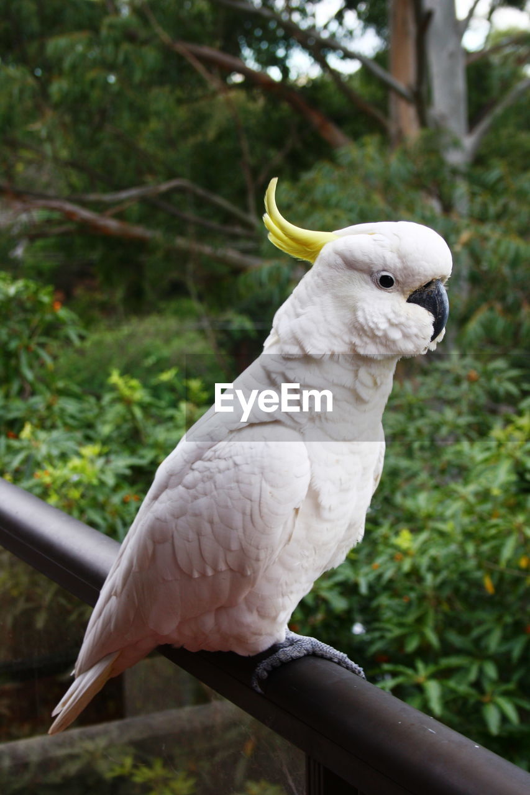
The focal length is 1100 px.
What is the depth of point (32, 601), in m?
0.962
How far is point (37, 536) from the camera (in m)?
0.824
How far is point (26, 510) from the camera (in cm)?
85.0
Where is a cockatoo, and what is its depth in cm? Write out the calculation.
Location: (272, 461)
Edge pixels: (53, 731), (419, 227)
Size in pixels = √((419 − 53)² + (731 − 227)²) = 623 px
Actual size ≈ 43.0 cm
Distance from the camera = focal length × actual size ÷ size in pixels = 1100 × 43.0 ÷ 623 = 75.9 cm
